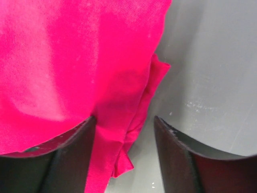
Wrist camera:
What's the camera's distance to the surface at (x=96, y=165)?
About 13.7 cm.
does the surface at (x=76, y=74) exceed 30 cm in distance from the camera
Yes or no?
No.
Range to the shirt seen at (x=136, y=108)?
About 13.1 cm.
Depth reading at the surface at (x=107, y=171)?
About 13.7 cm.
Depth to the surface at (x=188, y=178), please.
About 6.8 cm.
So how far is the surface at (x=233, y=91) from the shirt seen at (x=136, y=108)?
About 8.4 cm.
